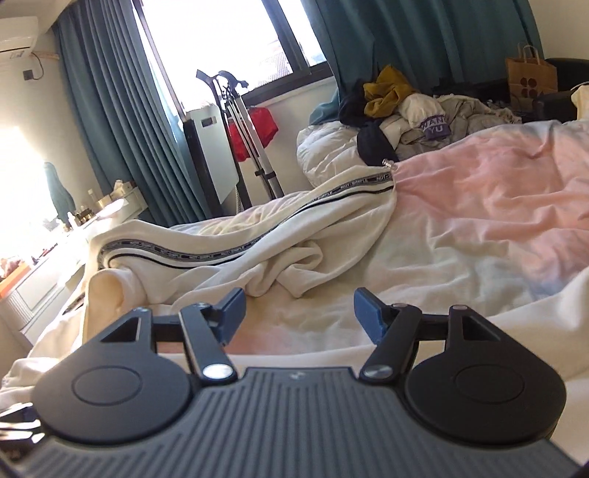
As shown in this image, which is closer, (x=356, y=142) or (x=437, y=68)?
(x=356, y=142)

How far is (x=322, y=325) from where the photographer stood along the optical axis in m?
0.253

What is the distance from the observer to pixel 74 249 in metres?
1.031

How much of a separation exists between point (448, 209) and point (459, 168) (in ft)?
0.293

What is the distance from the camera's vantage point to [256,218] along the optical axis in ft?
1.657

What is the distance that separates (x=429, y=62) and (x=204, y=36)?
135.6 cm

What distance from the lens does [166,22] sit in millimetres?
1294

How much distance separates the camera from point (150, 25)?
1290 millimetres

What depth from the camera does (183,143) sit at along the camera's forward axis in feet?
4.944

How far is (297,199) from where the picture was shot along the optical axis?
50.6 centimetres

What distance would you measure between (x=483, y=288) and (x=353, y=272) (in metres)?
0.148

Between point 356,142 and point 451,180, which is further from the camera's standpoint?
point 356,142

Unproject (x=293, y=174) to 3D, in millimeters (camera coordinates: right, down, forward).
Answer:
(-36, -304, 1538)

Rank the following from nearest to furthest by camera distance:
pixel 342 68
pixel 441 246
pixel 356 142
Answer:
pixel 441 246 → pixel 356 142 → pixel 342 68

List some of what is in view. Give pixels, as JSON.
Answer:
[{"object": "paper bag", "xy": [530, 74]}]

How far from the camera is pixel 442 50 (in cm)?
110.1

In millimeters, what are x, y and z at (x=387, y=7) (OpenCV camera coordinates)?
(450, -1137, 1024)

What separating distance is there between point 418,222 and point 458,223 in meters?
0.052
